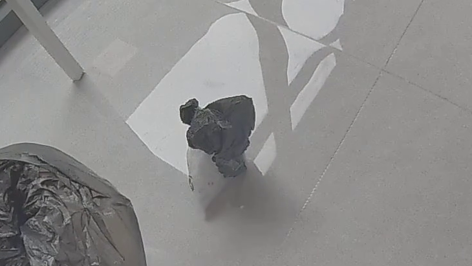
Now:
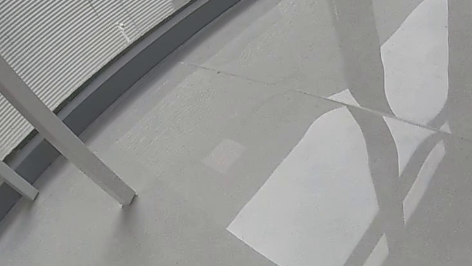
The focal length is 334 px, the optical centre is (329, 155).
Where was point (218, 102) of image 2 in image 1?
[147, 3]
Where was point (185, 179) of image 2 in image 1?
[125, 60]
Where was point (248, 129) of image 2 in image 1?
[173, 25]
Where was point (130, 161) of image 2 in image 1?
[73, 48]
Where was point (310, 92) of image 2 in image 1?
[220, 1]
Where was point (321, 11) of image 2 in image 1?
out of view
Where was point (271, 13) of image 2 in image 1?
out of view
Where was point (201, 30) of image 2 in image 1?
out of view
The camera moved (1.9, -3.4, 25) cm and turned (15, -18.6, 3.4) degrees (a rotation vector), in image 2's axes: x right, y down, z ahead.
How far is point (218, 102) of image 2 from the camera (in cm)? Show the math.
Same point in image 1: (147, 3)
Lens distortion: too large to triangulate
Depth by eye ≈ 62.5 cm
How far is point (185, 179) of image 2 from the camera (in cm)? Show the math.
Same point in image 1: (125, 60)
Lens distortion: too large to triangulate
Depth by eye ≈ 50.7 cm
